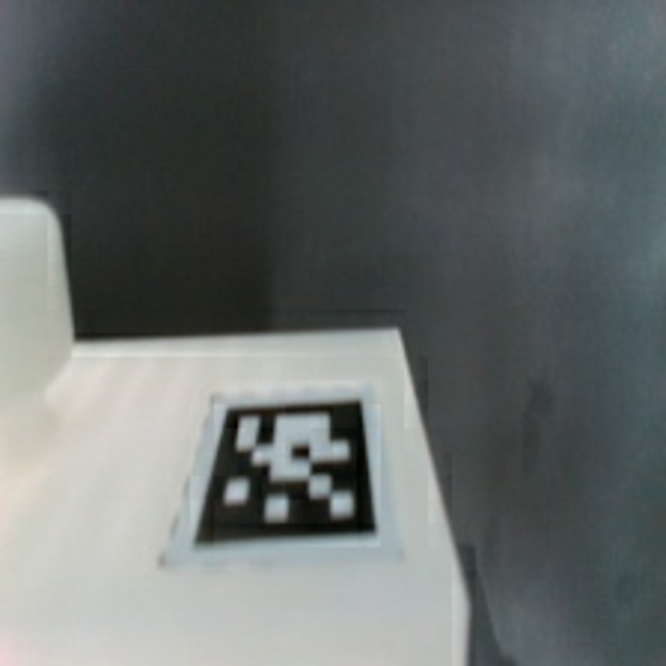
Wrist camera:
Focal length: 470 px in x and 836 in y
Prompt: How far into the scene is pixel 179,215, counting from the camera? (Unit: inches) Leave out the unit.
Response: 4.4

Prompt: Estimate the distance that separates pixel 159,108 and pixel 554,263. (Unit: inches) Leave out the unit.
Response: 3.9

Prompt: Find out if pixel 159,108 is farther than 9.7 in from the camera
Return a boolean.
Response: False

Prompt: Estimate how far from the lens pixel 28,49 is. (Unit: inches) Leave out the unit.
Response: 4.1

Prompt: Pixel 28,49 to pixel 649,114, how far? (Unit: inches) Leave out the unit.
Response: 5.7

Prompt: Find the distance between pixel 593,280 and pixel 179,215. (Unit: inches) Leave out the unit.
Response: 4.1

